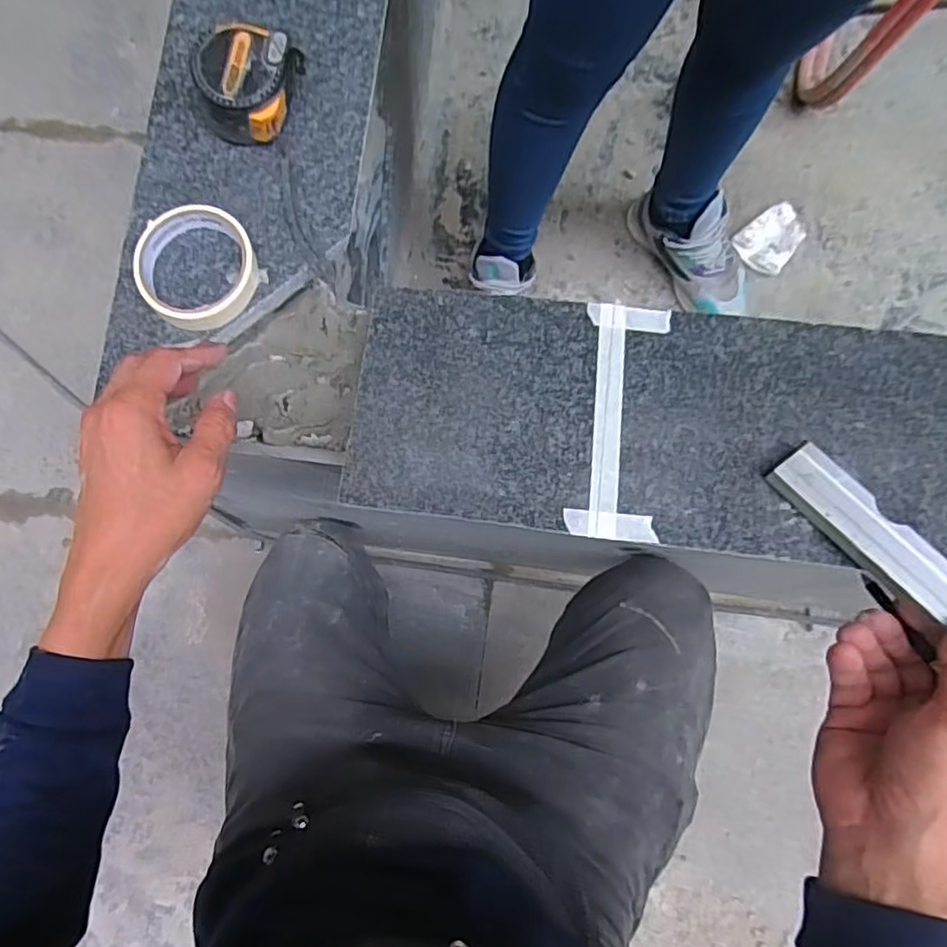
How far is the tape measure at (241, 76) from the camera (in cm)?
46.7
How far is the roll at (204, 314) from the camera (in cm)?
46.2
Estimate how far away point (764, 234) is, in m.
1.03
